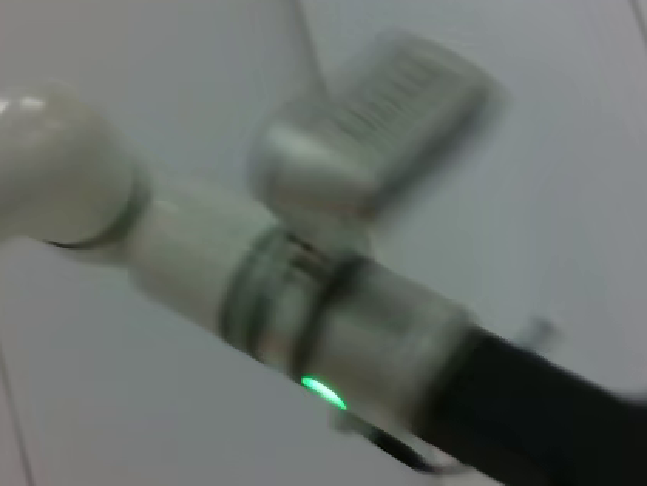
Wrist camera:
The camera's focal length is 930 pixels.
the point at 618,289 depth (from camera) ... 0.710 m
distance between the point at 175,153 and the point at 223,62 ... 0.114 m
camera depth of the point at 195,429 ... 0.859 m
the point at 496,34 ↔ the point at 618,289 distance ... 0.232 m
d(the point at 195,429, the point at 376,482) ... 0.193 m
